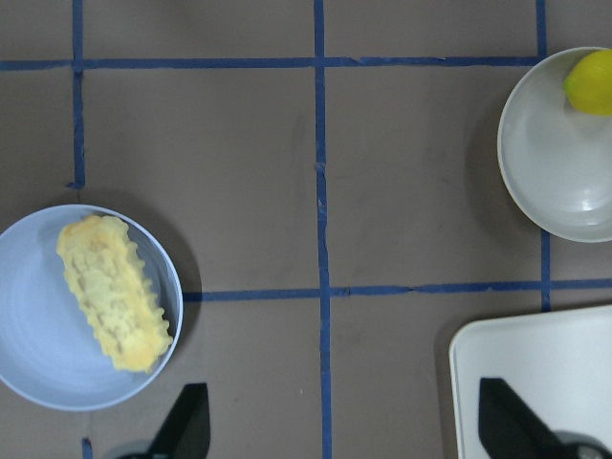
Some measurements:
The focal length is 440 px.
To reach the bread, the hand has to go left.
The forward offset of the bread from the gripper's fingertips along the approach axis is 246 millimeters.
